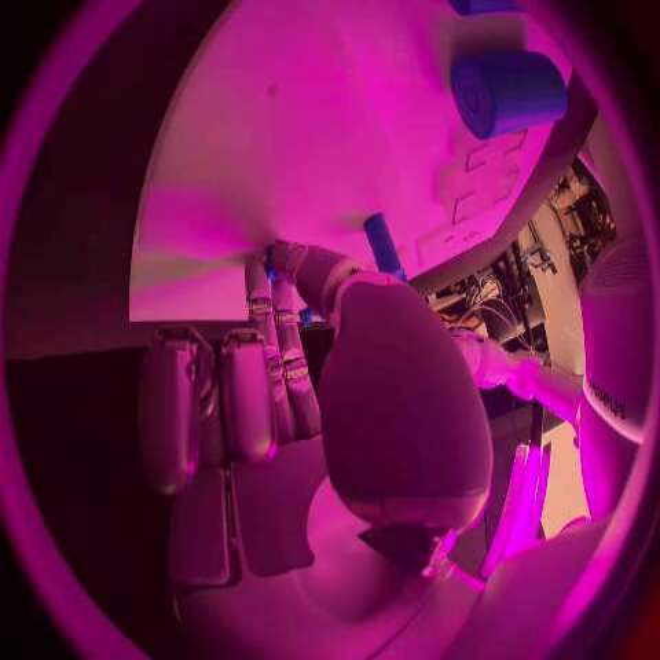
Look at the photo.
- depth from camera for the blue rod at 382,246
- around 11.4 centimeters
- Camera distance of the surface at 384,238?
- around 11.4 centimeters
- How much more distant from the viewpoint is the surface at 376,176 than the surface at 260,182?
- around 2.1 centimeters
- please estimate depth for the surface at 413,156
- around 8.7 centimeters
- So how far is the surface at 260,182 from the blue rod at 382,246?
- around 8.0 centimeters
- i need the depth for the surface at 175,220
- around 6.9 centimeters
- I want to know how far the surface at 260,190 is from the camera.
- around 8.0 centimeters
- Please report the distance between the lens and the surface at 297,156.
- around 7.1 centimeters
